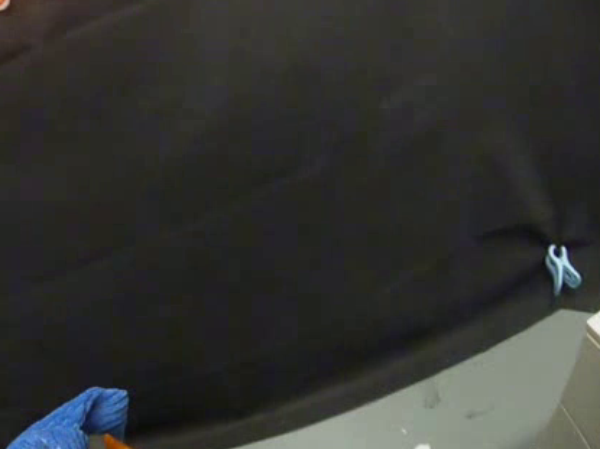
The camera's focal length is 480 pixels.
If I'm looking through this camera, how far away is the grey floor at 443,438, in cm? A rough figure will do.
Around 97 cm
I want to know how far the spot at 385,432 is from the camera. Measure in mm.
Around 1033 mm
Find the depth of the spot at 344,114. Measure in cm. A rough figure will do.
Around 79 cm
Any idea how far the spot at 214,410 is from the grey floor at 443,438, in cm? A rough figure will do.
Around 57 cm
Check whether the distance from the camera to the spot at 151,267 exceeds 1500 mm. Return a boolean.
False
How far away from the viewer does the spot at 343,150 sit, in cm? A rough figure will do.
Around 81 cm
